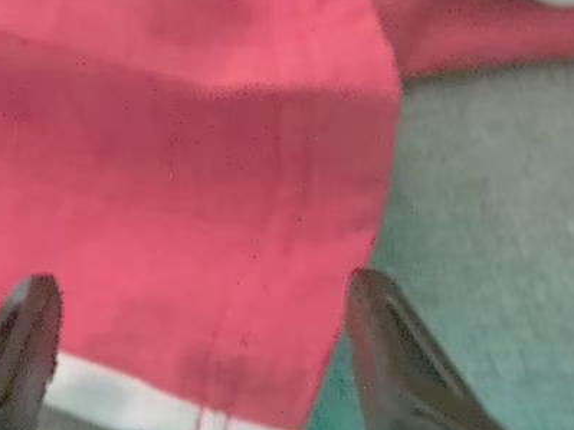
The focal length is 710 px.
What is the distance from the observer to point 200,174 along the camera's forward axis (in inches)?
5.18

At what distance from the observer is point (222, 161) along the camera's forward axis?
0.129 meters

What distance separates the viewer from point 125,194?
0.444 feet

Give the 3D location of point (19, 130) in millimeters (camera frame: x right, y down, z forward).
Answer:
(-53, -17, 137)

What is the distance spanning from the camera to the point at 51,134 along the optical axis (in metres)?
0.135

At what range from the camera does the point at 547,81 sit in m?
0.148

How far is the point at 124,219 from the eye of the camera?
0.440 ft

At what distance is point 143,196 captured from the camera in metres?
0.135

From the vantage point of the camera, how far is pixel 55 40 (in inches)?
5.04

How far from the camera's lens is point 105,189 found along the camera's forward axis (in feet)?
0.446

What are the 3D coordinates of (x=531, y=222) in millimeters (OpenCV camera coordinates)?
(42, 1, 131)

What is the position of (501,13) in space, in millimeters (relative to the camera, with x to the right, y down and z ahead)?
(43, -41, 153)
